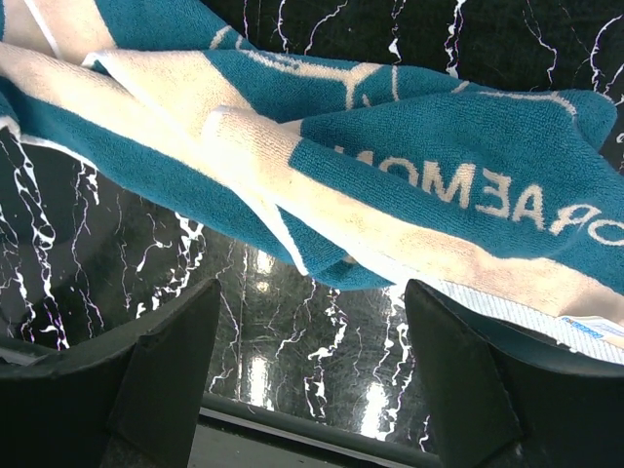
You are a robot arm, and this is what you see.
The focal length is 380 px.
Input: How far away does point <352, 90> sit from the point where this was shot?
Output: 231 millimetres
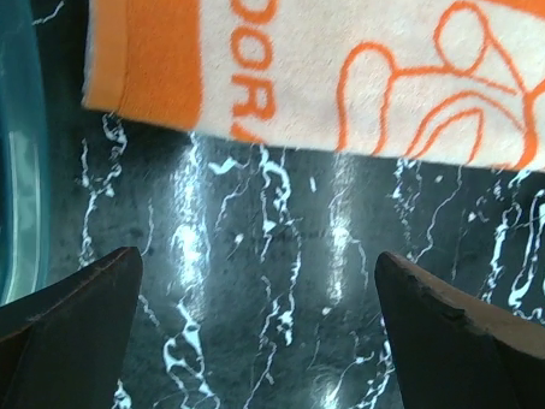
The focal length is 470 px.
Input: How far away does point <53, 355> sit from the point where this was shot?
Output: 88 millimetres
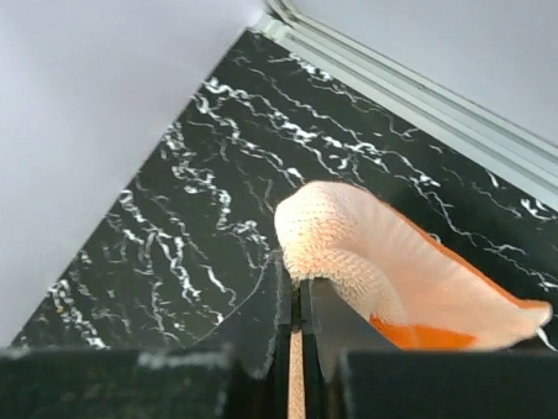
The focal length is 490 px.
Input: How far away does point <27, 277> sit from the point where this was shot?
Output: 881 millimetres
